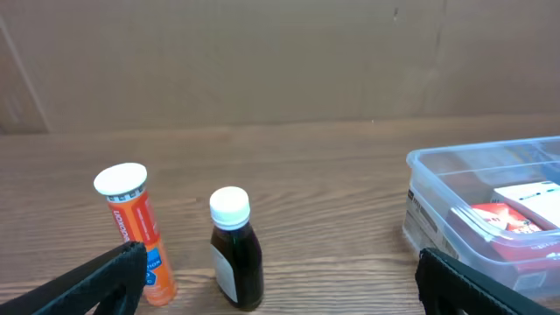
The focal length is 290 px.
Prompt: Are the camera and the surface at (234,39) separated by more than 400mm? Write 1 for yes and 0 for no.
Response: 1

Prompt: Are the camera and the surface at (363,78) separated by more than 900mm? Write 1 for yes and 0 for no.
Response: 0

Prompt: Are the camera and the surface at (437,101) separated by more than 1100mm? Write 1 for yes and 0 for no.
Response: 0

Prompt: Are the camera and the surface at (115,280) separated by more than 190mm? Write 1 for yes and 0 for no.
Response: 0

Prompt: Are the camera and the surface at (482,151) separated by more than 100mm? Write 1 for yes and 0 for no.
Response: 1

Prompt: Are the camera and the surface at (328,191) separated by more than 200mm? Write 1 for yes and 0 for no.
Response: 1

